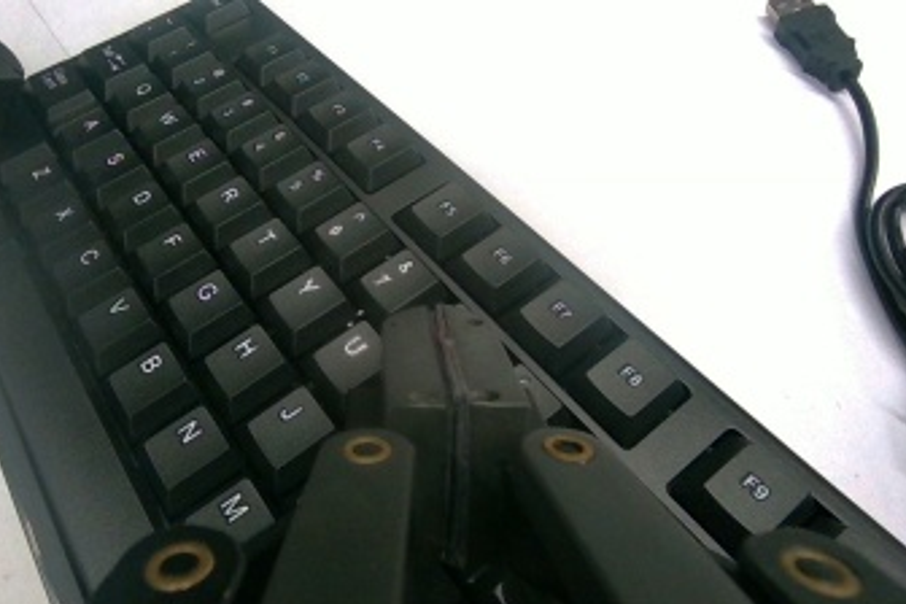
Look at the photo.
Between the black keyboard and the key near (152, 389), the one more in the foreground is the key.
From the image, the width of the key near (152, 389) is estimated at 15 mm.
